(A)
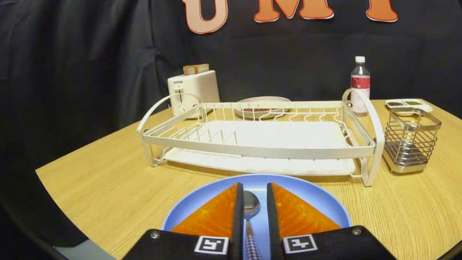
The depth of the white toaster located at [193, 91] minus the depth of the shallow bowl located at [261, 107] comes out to 11.7 cm.
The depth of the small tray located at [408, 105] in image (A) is 41.2 cm.
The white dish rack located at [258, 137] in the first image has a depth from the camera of 43.0 cm.
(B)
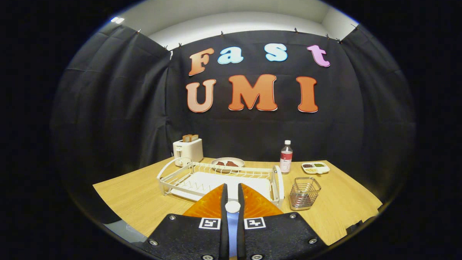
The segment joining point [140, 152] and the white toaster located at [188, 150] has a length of 56.8 cm.
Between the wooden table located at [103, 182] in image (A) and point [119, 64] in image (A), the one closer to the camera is the wooden table located at [103, 182] in image (A).
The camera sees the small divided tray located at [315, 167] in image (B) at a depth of 53.7 cm.
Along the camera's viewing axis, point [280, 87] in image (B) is 78.1 cm out.
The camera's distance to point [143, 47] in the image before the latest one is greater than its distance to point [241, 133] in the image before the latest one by 46.4 cm.
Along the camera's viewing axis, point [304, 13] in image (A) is 61.6 cm out.
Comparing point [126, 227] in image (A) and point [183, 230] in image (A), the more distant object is point [126, 227] in image (A).
